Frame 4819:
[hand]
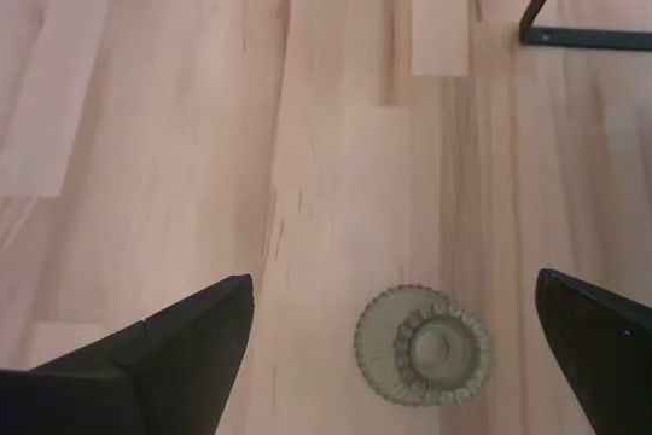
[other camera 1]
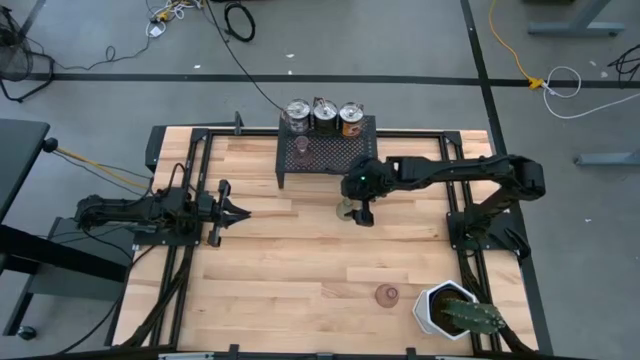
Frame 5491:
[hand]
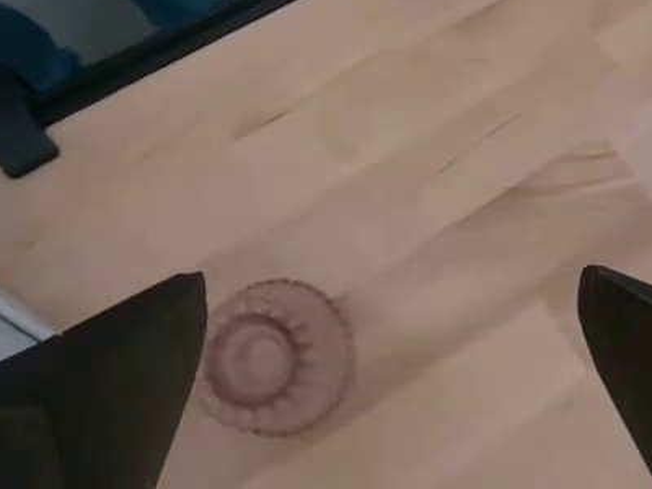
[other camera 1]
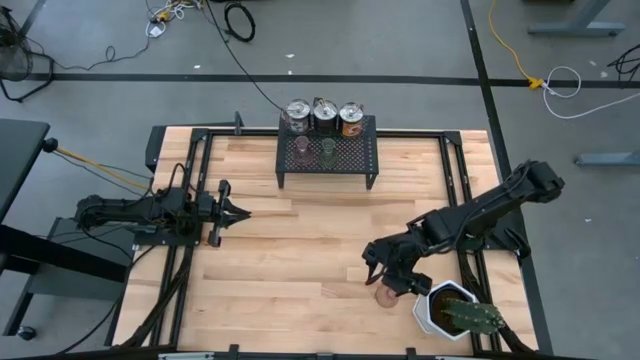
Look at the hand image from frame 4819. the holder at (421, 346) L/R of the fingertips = right
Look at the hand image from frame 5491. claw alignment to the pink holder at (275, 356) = left 3.2 centimeters / down 4.2 centimeters
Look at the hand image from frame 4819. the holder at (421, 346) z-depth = 15.0 centimeters
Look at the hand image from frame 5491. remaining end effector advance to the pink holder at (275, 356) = 3.4 centimeters
